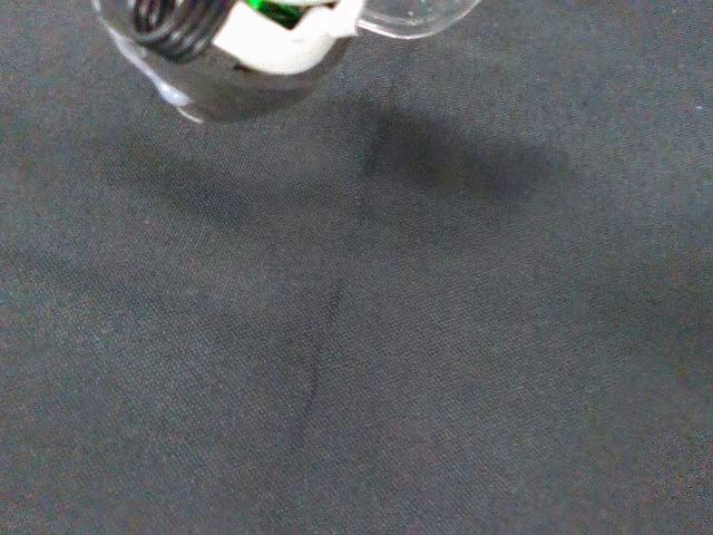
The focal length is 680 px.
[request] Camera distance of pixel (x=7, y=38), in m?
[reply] I'd estimate 0.172 meters.
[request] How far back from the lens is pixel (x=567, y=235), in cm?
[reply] 16.7 centimeters from the camera.
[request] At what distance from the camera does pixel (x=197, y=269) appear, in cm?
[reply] 15.2 centimeters.
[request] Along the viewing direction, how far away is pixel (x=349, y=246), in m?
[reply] It's about 0.159 meters away.
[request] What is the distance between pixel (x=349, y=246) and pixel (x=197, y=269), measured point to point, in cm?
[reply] It comes to 3.5 centimeters.
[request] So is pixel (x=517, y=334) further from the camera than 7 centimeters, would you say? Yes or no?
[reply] yes
